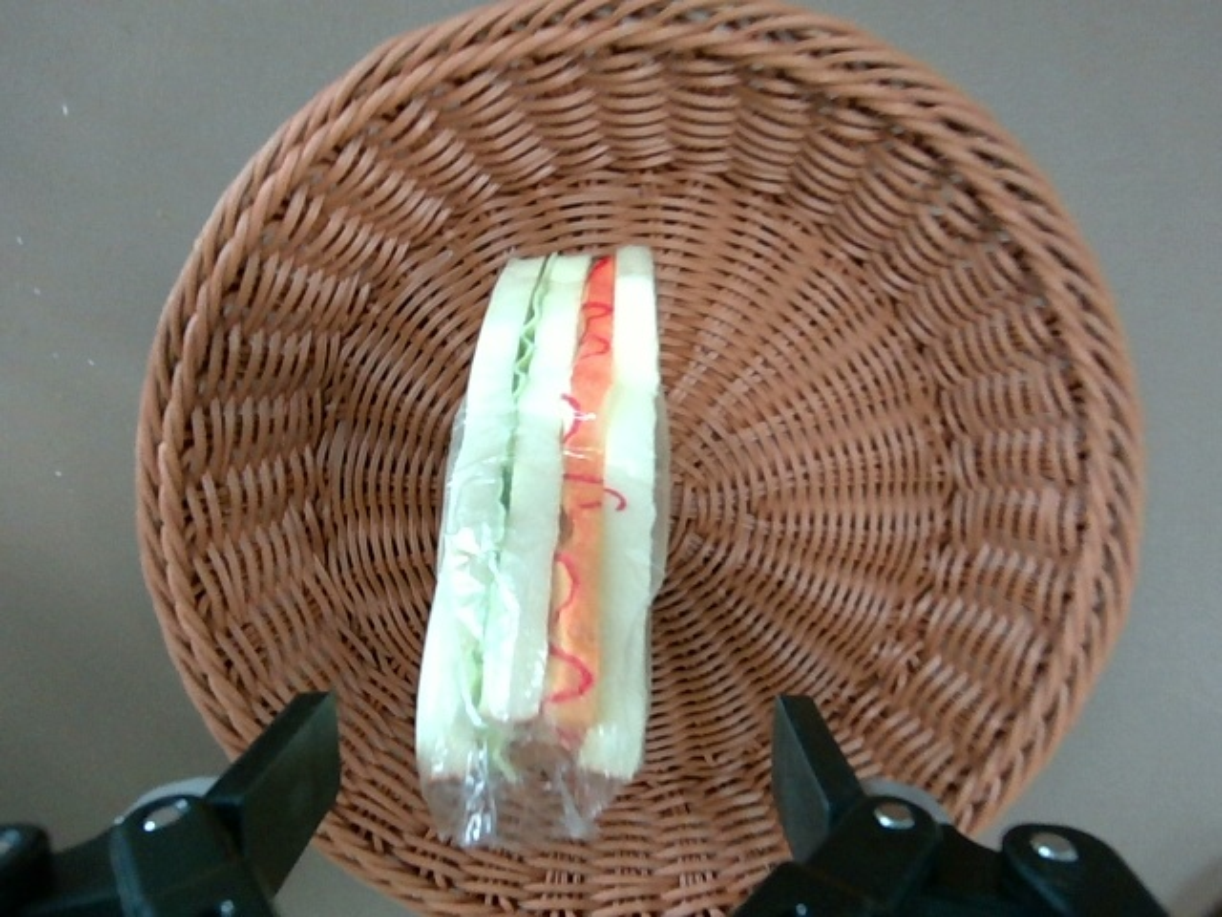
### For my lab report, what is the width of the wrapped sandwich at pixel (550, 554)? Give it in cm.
Something like 5.4 centimetres.

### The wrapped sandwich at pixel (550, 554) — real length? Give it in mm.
Probably 156 millimetres.

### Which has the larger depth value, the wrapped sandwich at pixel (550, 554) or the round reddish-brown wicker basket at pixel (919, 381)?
The round reddish-brown wicker basket is more distant.

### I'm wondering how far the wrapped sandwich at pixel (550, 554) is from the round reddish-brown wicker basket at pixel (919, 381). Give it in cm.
It's about 15.4 centimetres.

